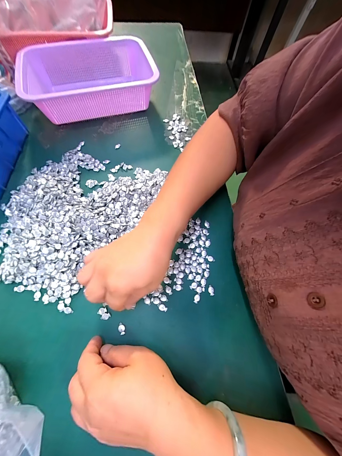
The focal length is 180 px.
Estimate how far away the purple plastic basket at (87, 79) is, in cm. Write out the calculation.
Edges: (15, 88), (159, 72)
Real span ≈ 32.5 cm
Span in the image = sqrt((159 - 15)^2 + (88 - 72)^2) = 145 px
Distance from the camera = focal length * real span / span in the image = 180 * 32.5 / 145 = 40.3 cm
